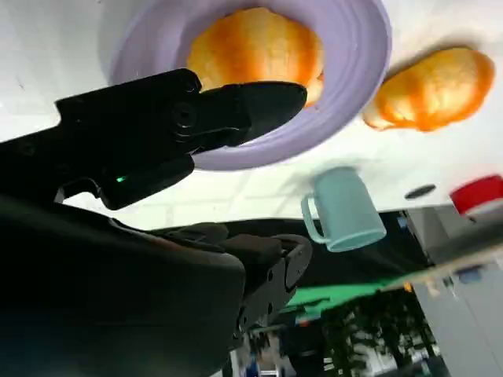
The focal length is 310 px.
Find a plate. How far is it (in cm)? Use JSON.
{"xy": [354, 29], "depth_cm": 20.5}
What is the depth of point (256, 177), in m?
0.388
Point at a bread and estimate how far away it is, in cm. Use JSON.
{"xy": [252, 45], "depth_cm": 16.8}
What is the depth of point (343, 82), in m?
0.253
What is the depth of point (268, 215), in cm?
51.7
